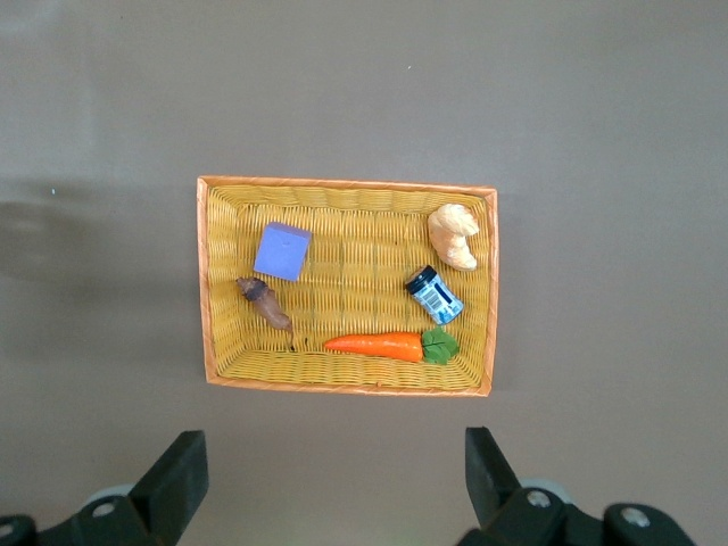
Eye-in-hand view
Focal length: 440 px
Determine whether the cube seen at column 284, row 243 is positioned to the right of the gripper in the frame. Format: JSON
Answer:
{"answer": false}
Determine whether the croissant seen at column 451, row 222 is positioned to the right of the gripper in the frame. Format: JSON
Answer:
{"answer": true}
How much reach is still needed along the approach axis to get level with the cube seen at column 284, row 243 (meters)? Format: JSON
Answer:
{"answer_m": 0.426}
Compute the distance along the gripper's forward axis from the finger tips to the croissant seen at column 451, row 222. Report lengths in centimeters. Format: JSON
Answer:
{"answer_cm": 41.4}
